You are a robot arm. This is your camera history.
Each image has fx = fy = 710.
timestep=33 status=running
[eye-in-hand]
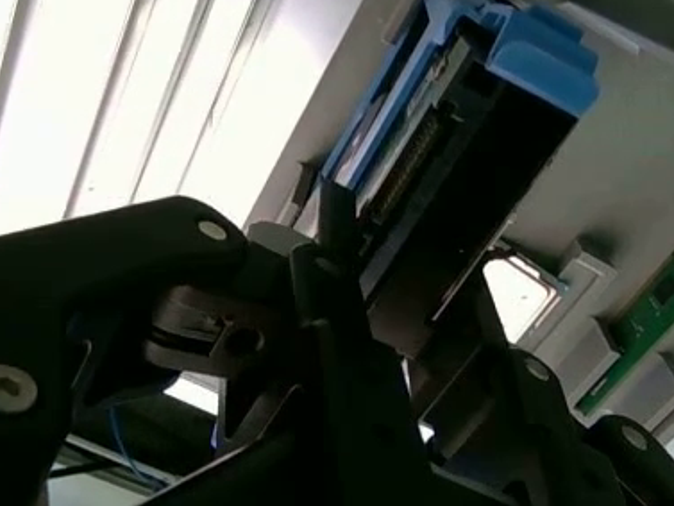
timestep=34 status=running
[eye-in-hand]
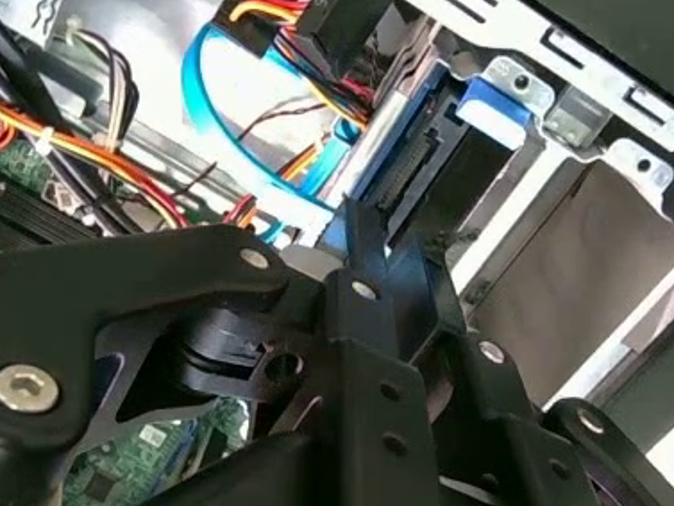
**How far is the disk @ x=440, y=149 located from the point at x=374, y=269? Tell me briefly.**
Best guess: 6 centimeters.

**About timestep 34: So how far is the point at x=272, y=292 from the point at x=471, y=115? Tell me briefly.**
Around 8 centimeters, point to point.

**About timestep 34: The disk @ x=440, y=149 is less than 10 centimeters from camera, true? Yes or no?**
no

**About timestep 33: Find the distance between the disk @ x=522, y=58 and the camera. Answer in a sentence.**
The depth is 12 centimeters.

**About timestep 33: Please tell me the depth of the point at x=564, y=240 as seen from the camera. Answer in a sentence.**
The camera is 28 centimeters from the point at x=564, y=240.

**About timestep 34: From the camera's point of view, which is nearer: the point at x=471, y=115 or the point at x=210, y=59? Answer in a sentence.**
The point at x=471, y=115 is nearer the lens.

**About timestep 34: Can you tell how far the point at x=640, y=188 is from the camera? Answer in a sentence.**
The camera is 18 centimeters from the point at x=640, y=188.

